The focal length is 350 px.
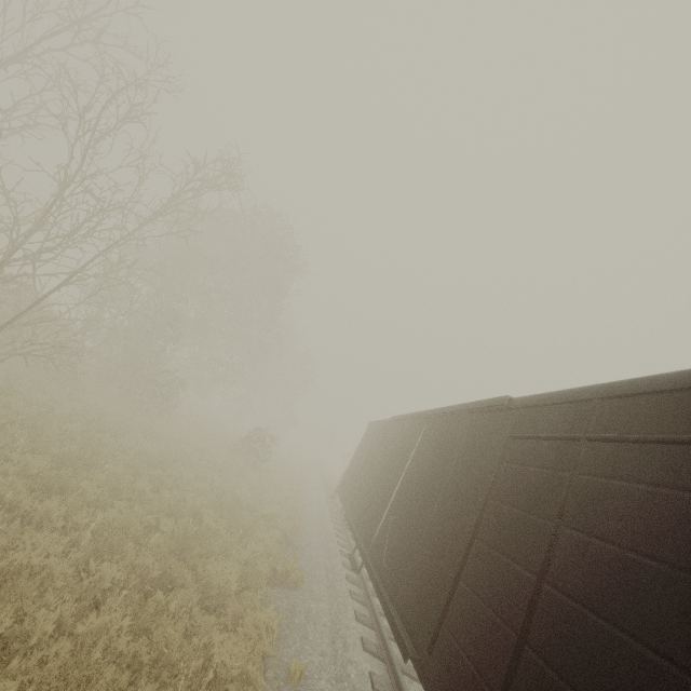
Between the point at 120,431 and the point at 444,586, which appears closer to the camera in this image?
the point at 444,586

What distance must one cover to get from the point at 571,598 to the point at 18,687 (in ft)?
17.5

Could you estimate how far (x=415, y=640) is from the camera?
14.6 ft

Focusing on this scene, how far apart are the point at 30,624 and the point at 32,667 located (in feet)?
1.49

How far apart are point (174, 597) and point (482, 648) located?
195 inches

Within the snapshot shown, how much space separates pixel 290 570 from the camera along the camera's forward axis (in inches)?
322

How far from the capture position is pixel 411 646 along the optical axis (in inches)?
173

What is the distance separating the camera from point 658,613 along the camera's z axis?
2178mm

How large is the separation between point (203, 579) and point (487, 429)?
19.9ft

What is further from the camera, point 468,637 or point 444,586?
point 444,586

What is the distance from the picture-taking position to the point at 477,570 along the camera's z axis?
4.00m

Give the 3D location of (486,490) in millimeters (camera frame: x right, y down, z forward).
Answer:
(1904, 1962, 4668)

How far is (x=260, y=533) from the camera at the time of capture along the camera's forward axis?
10453 millimetres

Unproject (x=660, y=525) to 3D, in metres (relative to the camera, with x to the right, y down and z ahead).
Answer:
(2.21, 1.26, 2.43)

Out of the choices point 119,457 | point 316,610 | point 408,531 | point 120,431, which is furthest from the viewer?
point 120,431

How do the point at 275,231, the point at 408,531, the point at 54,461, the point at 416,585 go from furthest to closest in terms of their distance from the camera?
the point at 275,231 > the point at 54,461 > the point at 408,531 > the point at 416,585

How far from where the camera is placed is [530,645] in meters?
2.89

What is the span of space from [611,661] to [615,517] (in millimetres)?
947

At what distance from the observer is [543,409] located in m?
4.40

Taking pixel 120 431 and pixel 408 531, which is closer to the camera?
pixel 408 531

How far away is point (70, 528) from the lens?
6191 millimetres
